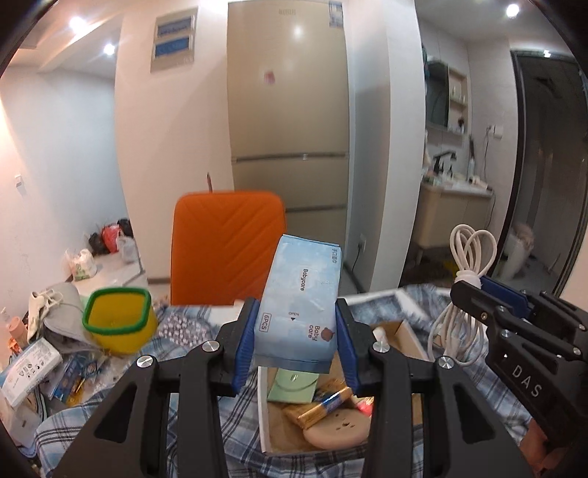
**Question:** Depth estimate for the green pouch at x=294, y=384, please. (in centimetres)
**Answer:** Its depth is about 26.2 cm.

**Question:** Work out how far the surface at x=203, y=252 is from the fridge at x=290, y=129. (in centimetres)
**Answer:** ~59.8 cm

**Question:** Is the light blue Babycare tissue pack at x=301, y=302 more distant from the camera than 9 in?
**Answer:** No.

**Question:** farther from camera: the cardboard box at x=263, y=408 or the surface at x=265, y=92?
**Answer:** That would be the surface at x=265, y=92.

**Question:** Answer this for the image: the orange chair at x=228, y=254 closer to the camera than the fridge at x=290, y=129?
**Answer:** Yes.

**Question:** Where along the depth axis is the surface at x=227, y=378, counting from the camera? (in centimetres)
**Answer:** About 6.6 cm from the camera.

